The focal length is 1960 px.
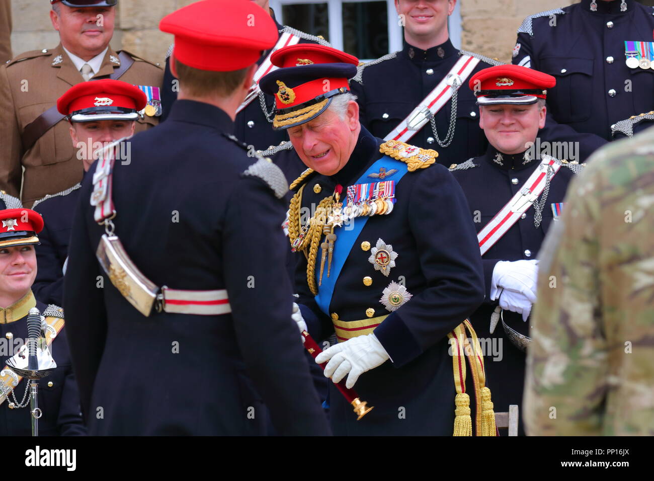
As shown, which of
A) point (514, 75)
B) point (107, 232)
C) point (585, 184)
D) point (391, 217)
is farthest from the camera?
point (514, 75)

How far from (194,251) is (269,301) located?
22cm

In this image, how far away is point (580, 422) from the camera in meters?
3.43

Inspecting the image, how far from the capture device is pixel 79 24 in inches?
394

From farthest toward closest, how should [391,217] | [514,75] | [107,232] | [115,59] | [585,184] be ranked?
1. [115,59]
2. [514,75]
3. [391,217]
4. [107,232]
5. [585,184]

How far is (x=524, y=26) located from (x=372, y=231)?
355 cm

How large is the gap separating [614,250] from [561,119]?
649 centimetres

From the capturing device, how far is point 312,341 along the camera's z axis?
654 centimetres

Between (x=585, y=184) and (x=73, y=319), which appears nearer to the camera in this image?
(x=585, y=184)

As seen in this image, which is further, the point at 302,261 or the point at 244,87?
the point at 302,261

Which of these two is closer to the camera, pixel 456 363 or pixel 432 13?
pixel 456 363

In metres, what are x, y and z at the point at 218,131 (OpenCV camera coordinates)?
(-0.28, -0.28, 5.05)

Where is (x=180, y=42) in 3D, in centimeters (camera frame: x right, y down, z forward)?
(-37, -50, 493)

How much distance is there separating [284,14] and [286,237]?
7.60 metres

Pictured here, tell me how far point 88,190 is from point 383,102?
4.66 m

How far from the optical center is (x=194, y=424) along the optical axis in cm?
489

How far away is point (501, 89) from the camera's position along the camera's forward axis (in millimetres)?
8836

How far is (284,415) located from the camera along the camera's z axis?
480 cm

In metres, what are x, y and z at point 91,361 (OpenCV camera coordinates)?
(-0.64, 0.33, 5.32)

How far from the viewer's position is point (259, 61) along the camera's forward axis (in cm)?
1019

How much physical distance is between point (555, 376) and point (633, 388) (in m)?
0.16

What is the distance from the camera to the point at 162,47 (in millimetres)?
12117

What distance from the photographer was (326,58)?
22.9 feet
